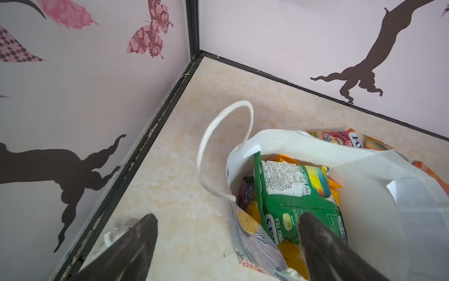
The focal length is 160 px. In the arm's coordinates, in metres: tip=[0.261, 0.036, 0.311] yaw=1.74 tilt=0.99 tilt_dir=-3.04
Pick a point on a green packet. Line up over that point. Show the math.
Green packet: at (294, 192)
Spot straight below the gripper: (212, 229)
Gap right in the image ≈ 0.110 m
Gap up in the image ≈ 0.041 m
Image right, in the arm's axes = (cos(yaw), sin(yaw)) = (cos(1.74), sin(1.74)) = (-0.168, 0.986)
Image up, in the arm's axes = (-sin(yaw), cos(yaw)) = (-0.986, -0.168)
Move = gap right * image right + gap up * image up = 0.110 * (-0.168, 0.986) + 0.041 * (-0.986, -0.168) = (-0.059, 0.102) m
Target = tip + move = (0.261, 0.036) + (-0.059, 0.102) = (0.202, 0.138) m
Distance to move = sqrt((-0.059)^2 + 0.102^2) = 0.118 m
Lined up before the move (within 0.02 m)? 0.118 >= 0.02, so no
